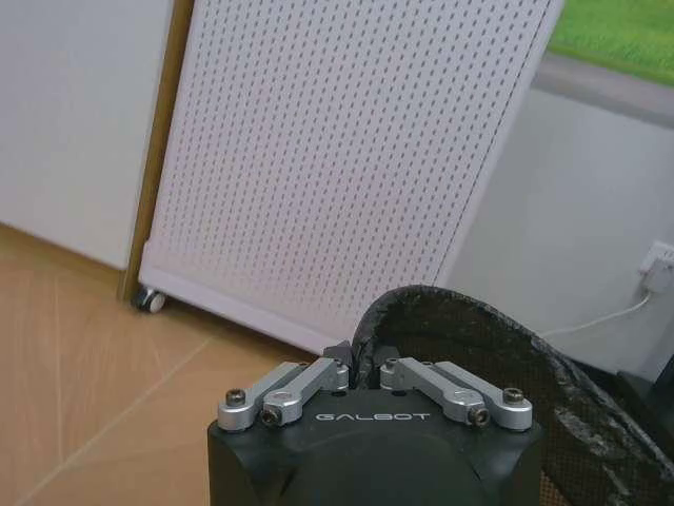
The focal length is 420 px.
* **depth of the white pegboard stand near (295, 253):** 73.6 cm
